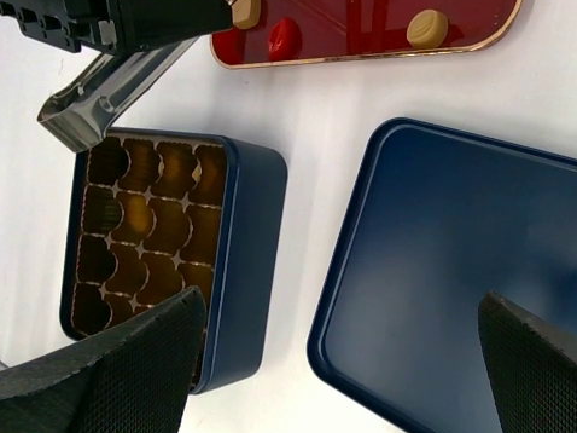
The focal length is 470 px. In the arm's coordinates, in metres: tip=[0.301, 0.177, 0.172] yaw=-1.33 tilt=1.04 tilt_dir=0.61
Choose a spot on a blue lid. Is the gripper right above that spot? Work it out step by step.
Blue lid: at (458, 217)
Where the gripper would land: (479, 287)
Gap right in the image ≈ -0.012 m
Gap up in the image ≈ 0.043 m
Image right, in the arm's axes = (cos(yaw), sin(yaw)) = (cos(-1.33), sin(-1.33)) = (0.238, -0.971)
Image up, in the arm's axes = (-sin(yaw), cos(yaw)) = (0.971, 0.238)
Move = gap right × image right + gap up × image up = -0.012 × (0.238, -0.971) + 0.043 × (0.971, 0.238) = (0.039, 0.022) m
Target = tip + move = (0.301, 0.177) + (0.039, 0.022) = (0.340, 0.199) m
Length of the move = √(0.039² + 0.022²) = 0.045 m
Lined up (within 0.02 m)? 0.045 ≥ 0.02, so no
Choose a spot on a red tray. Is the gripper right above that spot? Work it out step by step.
Red tray: at (353, 17)
Where the gripper would land: (479, 287)
Gap right in the image ≈ -0.082 m
Gap up in the image ≈ 0.186 m
Image right, in the arm's axes = (cos(yaw), sin(yaw)) = (cos(-1.33), sin(-1.33)) = (0.238, -0.971)
Image up, in the arm's axes = (-sin(yaw), cos(yaw)) = (0.971, 0.238)
Move = gap right × image right + gap up × image up = -0.082 × (0.238, -0.971) + 0.186 × (0.971, 0.238) = (0.161, 0.124) m
Target = tip + move = (0.301, 0.177) + (0.161, 0.124) = (0.462, 0.301) m
Length of the move = √(0.161² + 0.124²) = 0.203 m
Lined up (within 0.02 m)? 0.203 ≥ 0.02, so no
